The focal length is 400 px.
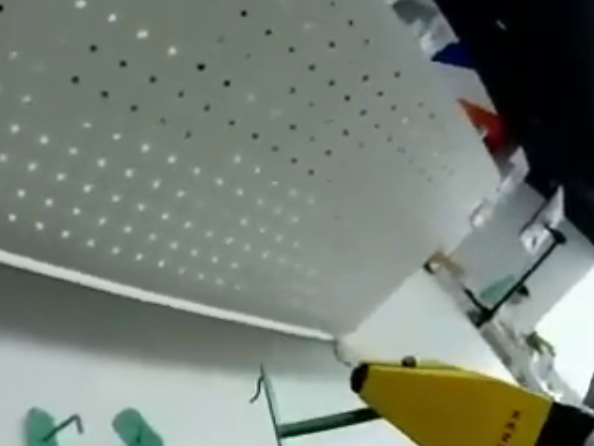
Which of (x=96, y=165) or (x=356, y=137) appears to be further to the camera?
(x=356, y=137)

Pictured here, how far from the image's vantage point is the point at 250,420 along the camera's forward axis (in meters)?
0.357

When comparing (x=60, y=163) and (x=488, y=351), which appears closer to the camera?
(x=60, y=163)

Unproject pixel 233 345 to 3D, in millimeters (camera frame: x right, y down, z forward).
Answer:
(-73, 140, 438)

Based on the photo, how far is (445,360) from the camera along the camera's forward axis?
1009 millimetres

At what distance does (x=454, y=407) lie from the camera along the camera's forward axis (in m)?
0.082

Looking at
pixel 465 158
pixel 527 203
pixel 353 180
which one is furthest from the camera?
pixel 527 203

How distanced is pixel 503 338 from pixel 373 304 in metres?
2.939

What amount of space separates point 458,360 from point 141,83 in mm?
1185

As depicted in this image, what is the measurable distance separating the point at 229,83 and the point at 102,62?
0.100 metres

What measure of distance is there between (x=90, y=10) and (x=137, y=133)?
0.107 meters

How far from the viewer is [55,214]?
0.959 feet

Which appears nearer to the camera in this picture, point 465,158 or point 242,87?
point 242,87

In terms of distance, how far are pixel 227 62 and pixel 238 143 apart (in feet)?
0.244

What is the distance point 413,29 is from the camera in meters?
2.552

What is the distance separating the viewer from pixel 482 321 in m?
2.061

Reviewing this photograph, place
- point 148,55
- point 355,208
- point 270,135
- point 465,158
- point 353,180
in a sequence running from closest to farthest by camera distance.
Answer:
point 148,55 < point 270,135 < point 353,180 < point 355,208 < point 465,158

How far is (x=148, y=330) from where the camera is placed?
0.362 meters

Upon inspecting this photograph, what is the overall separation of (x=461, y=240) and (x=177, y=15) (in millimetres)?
5291

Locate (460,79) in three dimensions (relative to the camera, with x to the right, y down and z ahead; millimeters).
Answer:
(1704, -1539, 3751)

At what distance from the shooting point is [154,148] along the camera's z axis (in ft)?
0.994

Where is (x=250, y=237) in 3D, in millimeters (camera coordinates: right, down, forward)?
(-48, 14, 410)

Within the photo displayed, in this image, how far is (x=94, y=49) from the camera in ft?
0.768
